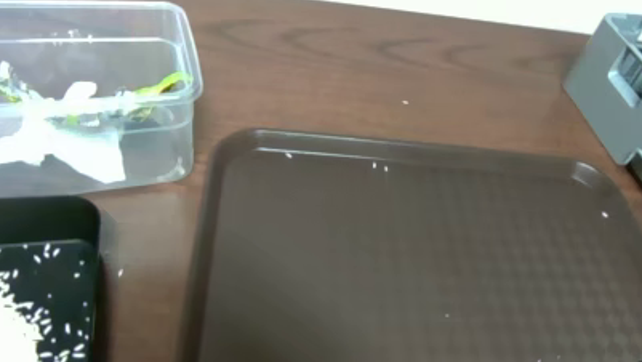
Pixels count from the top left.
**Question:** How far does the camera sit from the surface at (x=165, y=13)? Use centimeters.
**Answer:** 47.4 cm, roughly.

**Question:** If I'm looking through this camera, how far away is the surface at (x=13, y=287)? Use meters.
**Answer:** 0.377 m.

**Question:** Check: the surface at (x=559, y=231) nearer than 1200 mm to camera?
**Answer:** Yes

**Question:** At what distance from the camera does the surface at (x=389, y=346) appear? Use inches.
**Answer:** The surface at (x=389, y=346) sits about 14.8 in away.

